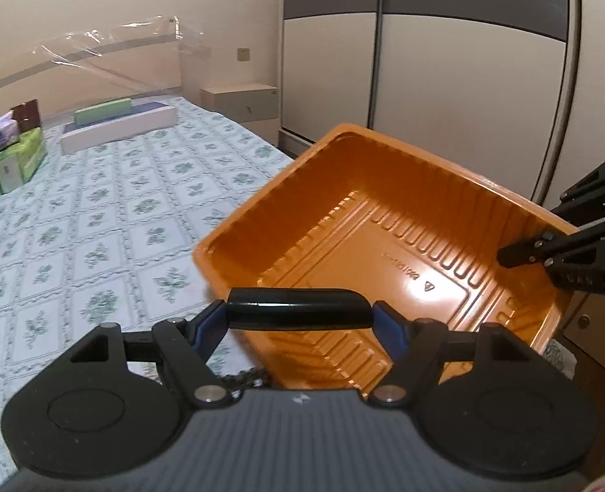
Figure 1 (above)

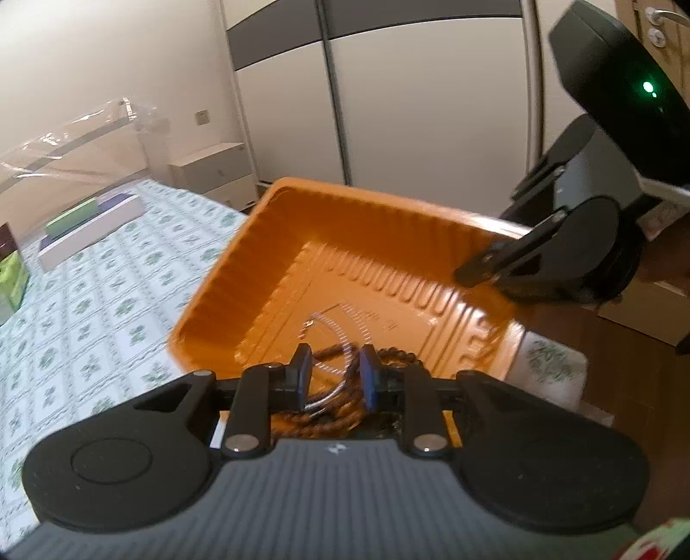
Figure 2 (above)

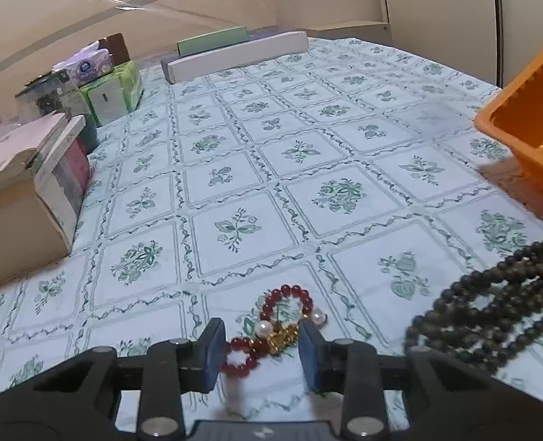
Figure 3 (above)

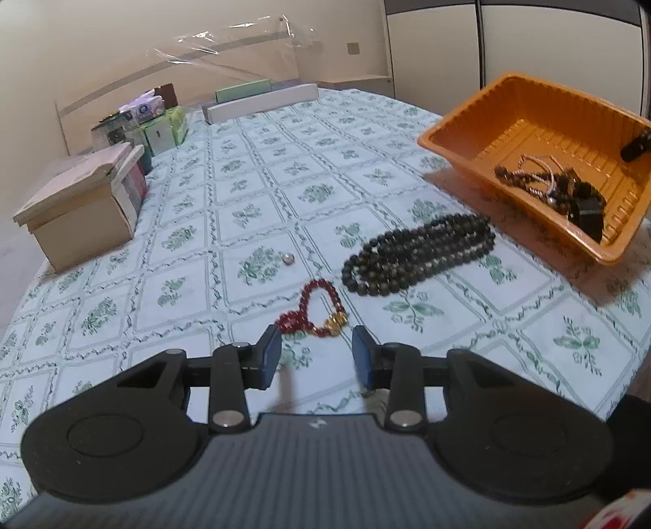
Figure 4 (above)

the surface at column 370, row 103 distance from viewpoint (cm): 72.9
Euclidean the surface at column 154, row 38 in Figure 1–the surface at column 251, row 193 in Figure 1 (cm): 152.8
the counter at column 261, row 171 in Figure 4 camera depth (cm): 42.9
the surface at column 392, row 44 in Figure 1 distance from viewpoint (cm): 105.4
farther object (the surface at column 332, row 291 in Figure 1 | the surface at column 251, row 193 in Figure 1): surface at column 251, row 193 in Figure 1
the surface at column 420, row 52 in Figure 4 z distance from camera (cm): 142.2
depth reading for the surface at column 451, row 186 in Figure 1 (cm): 22.2
